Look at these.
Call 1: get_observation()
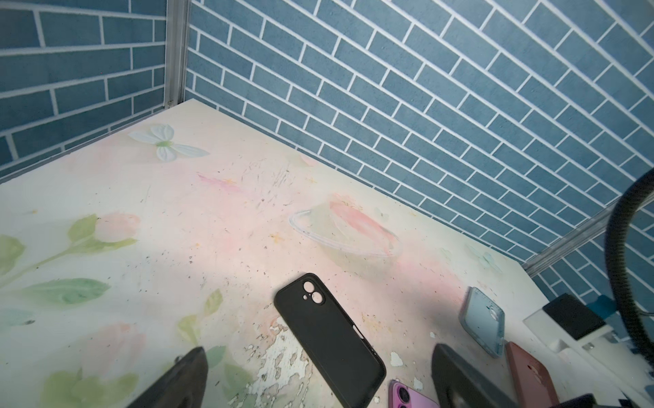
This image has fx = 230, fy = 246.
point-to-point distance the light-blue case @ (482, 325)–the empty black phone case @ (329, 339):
34.7cm
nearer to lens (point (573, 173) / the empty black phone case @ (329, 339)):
the empty black phone case @ (329, 339)
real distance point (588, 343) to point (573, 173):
69.2cm
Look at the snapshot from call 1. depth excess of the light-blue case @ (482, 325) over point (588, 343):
26.5cm
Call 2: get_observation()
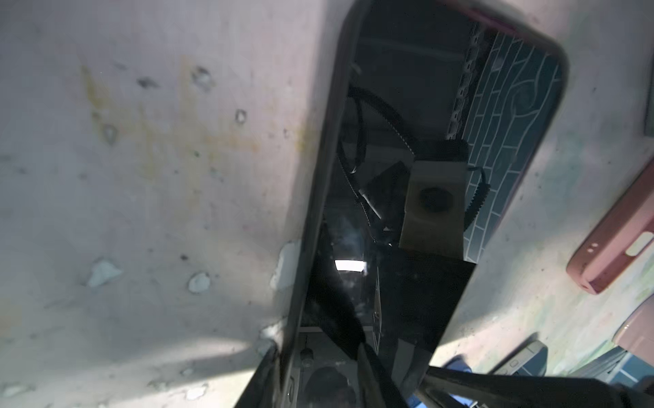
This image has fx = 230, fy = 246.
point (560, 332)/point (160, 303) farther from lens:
point (560, 332)
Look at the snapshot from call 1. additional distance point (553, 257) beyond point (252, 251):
43.0cm
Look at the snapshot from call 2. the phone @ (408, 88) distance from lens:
7.1cm
